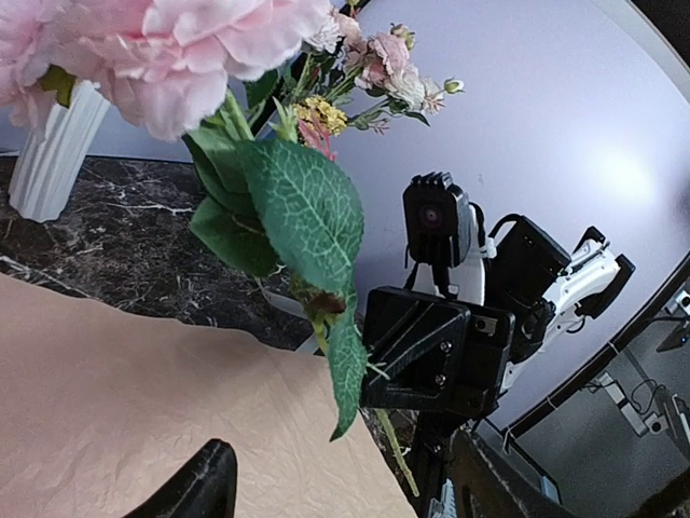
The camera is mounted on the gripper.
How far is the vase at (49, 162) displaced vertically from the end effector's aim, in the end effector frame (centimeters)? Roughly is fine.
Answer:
Up by 6 cm.
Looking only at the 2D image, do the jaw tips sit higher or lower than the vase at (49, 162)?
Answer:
Lower.
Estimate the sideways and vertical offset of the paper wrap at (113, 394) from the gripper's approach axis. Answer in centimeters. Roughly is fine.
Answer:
Left by 21 cm and down by 14 cm.
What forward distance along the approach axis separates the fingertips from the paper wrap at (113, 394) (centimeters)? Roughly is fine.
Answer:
About 14 cm.
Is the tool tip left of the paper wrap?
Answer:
No.
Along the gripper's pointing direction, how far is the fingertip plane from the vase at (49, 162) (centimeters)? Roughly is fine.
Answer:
About 26 cm.
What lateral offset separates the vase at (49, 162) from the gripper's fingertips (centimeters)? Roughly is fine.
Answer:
Left by 31 cm.
